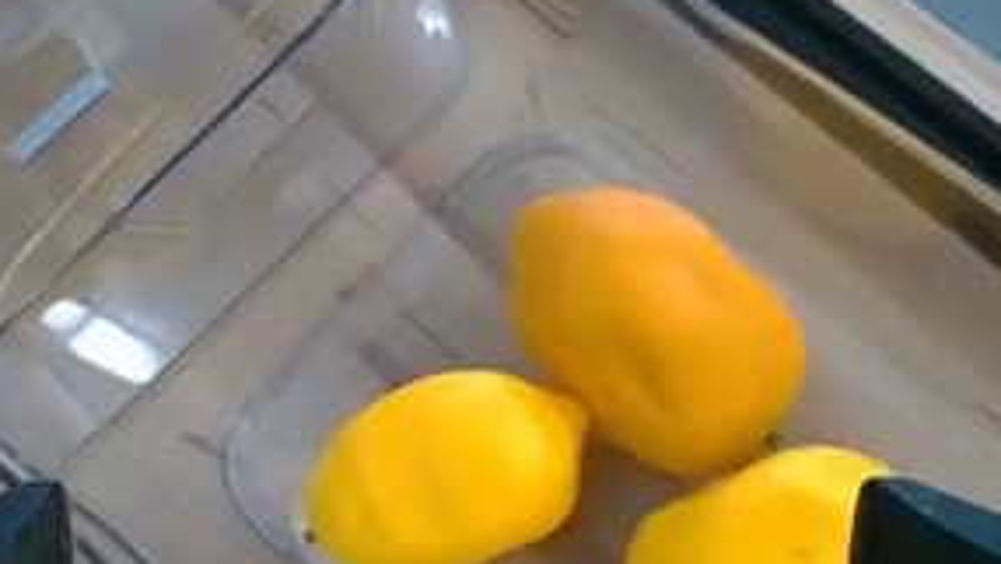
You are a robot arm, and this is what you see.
[request] How far does the camera sit from the yellow lemon seen at (446,474)? (Unit: cm)
[reply] 26.0cm
[request] How much jaw opening does the fruit seen at (656,327) require? (Unit: cm)
[reply] 4.9cm
[request] narrower than 8cm, the yellow lemon seen at (446,474)? (Y/N)
[reply] Y
[request] Measure the fruit seen at (656,327) for me, longest side. (Unit: cm)
[reply] 7.9cm
